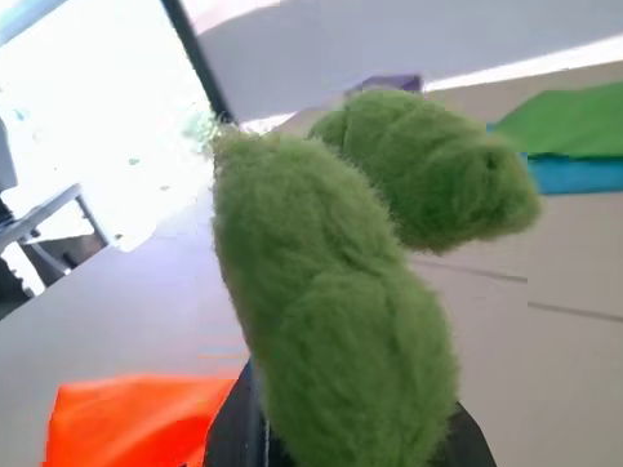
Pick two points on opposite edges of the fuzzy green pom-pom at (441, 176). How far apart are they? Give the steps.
Actual span ≈ 2.9 cm
Opposite edges: (368, 91), (494, 237)
Apparent span = √((494 - 368)² + (237 - 91)²) = 193 px
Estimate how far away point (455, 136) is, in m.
0.071
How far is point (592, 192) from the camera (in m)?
0.362
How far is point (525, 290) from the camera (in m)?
0.310
